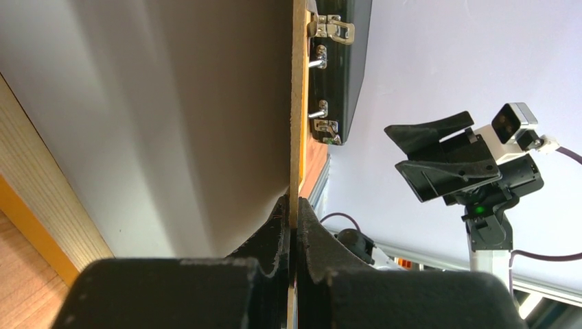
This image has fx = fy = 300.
Pixel (423, 149): less than 0.2 m from camera? Write 1 for yes and 0 for no.
Answer:
0
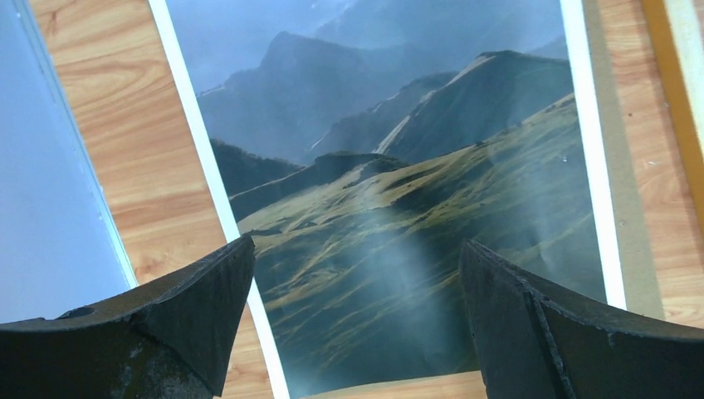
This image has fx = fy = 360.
Pixel (499, 155): less than 0.49 m from camera? Write 1 for yes and 0 for no.
Answer:
1
